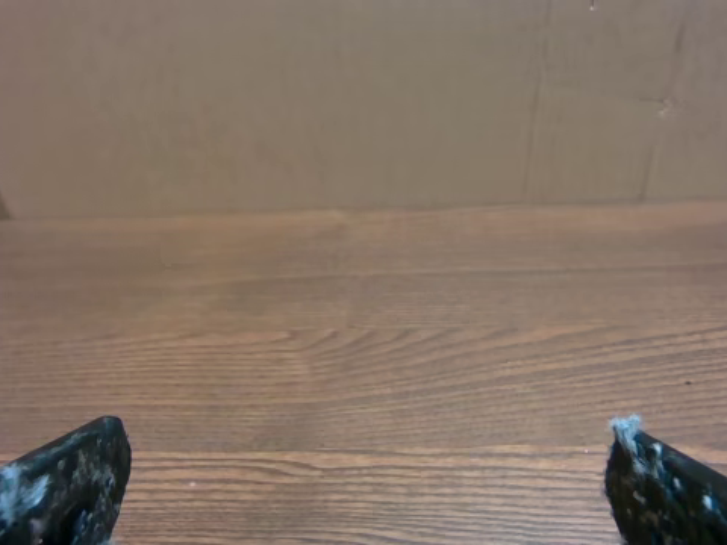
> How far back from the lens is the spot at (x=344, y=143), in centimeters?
I'd say 58.3 centimeters.
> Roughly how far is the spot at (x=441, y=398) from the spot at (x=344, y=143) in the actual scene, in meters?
They're about 0.354 meters apart.
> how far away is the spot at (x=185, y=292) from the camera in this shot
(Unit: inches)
18.5 inches or so.
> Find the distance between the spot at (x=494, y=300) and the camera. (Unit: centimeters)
It's 42.8 centimeters away.
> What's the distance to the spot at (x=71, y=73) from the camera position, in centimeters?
About 55.8 centimeters from the camera.
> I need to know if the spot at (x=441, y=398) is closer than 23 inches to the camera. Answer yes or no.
yes
